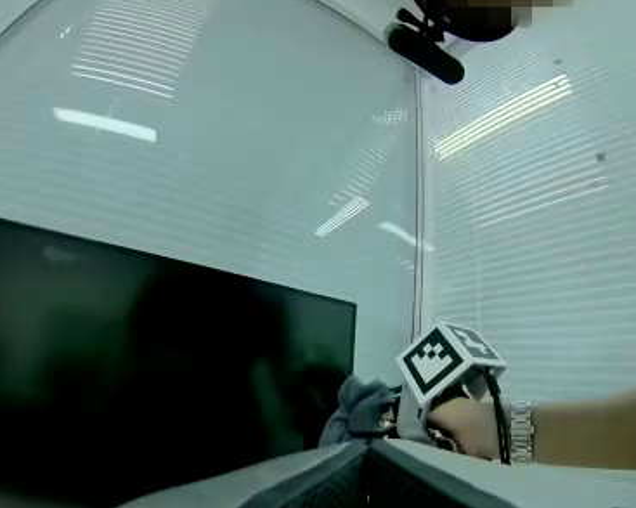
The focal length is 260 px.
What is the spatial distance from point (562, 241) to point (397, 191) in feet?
1.57

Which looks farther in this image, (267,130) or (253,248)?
(267,130)

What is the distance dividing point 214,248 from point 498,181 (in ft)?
2.28

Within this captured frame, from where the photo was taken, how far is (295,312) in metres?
0.34

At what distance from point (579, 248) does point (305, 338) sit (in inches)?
21.60

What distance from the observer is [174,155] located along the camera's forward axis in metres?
0.51

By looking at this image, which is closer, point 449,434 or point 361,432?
point 449,434

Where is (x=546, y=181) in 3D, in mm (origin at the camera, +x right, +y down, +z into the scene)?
(513, -197, 475)

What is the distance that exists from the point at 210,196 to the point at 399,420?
19.84 inches

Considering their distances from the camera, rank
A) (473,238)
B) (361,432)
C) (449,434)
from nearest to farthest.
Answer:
(449,434)
(361,432)
(473,238)

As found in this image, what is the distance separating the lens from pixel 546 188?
471 millimetres

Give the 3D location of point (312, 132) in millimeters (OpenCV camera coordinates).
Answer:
(-19, -319, 685)

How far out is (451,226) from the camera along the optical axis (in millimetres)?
692

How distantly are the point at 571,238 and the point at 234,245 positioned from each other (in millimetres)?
679

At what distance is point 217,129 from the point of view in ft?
1.85

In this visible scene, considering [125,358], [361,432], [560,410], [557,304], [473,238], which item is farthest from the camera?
[473,238]

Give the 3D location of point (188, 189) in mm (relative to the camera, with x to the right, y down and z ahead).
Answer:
(-251, -129, 501)

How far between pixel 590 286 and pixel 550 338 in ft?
0.42

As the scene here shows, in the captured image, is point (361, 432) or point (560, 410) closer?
point (560, 410)

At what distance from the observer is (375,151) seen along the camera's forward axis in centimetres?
78.4

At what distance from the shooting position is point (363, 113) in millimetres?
809

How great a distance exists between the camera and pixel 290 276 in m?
0.55

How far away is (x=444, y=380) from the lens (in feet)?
0.65
